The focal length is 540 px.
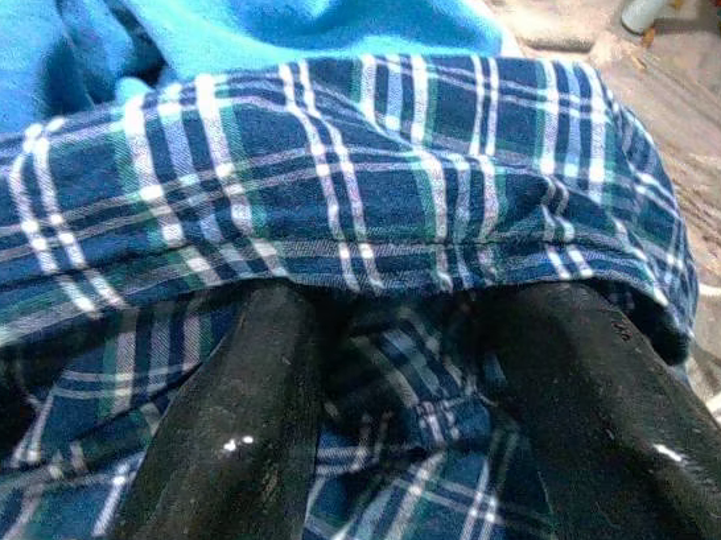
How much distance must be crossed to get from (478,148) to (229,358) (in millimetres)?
61

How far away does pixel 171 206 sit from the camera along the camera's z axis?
0.083m

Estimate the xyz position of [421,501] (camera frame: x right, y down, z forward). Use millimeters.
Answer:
(11, 42, 98)

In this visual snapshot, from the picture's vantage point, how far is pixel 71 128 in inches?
3.31

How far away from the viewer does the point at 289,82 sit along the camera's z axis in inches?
3.53

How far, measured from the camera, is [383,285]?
0.271 feet

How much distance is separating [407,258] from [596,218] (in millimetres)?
33

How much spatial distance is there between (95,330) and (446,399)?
2.49 inches

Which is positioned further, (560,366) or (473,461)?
(473,461)

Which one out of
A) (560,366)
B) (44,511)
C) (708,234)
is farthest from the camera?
(708,234)

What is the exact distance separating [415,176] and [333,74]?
27 mm

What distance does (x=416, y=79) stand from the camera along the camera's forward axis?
0.322 ft

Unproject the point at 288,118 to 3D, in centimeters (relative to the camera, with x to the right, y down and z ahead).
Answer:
(-1.1, -2.4, 8.4)

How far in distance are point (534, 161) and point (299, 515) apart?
73 mm

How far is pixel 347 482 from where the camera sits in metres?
0.101

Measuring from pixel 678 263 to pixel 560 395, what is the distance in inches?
2.23

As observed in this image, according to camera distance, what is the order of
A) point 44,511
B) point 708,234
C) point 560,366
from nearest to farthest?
point 560,366 → point 44,511 → point 708,234

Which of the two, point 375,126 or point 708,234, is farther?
point 708,234

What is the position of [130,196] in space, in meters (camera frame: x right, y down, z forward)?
(-0.034, -0.011, 0.082)

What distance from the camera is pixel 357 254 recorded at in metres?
0.082

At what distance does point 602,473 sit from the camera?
0.060m

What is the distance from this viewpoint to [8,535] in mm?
91
